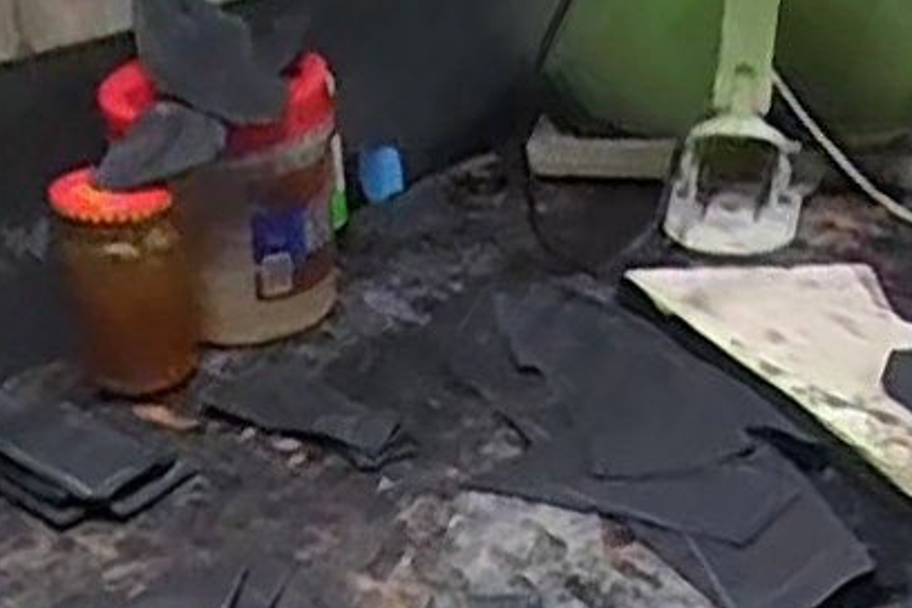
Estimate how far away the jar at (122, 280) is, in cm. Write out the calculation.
Edge pixels: (89, 166), (144, 396)
Physical size ≈ 12.4 cm
Size in the image = √((144 − 89)² + (396 − 166)²) = 236 px
Focal length ≈ 1430 px
Distance from the camera = focal length × physical size / size in the image = 1430 × 12.4 / 236 = 75.1 cm
